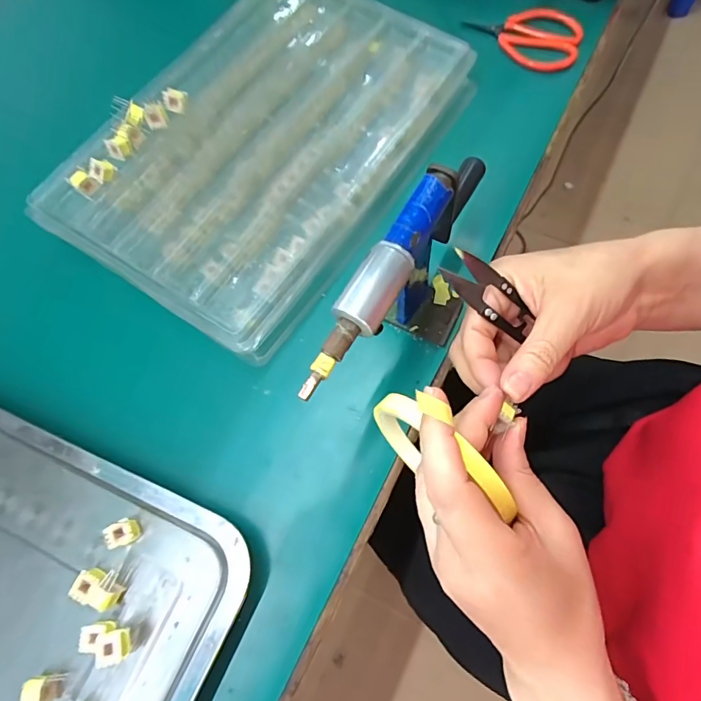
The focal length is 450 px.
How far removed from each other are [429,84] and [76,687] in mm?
509

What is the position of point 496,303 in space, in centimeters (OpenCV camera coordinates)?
(8.4, -2.7, 24.6)

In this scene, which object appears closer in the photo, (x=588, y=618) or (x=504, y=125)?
(x=588, y=618)

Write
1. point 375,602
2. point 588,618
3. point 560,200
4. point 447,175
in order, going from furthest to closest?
point 560,200
point 375,602
point 447,175
point 588,618

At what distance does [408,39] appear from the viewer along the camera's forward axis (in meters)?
0.395

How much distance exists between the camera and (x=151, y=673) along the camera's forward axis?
0.279 metres

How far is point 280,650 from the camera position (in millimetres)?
288

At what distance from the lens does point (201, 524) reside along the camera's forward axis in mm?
289

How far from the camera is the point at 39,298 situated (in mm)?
347

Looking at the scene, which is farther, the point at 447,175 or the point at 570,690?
the point at 447,175

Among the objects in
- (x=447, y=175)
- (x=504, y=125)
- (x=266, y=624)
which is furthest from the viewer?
(x=504, y=125)

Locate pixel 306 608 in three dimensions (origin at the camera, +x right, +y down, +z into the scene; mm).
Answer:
(-27, 169, 295)

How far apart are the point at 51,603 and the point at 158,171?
0.323 metres

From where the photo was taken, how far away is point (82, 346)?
1.167 ft

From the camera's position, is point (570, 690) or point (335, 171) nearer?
point (570, 690)

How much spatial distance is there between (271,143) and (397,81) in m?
0.128

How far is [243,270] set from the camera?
1.075ft

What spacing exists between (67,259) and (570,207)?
4.141 ft

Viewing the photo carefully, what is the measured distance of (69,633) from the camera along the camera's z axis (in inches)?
11.46

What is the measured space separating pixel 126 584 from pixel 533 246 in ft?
3.701

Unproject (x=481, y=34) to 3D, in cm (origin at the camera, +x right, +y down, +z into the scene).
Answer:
(12.9, -30.9, 42.6)

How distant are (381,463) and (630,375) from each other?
0.284 meters

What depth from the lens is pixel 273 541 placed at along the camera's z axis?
0.304 m
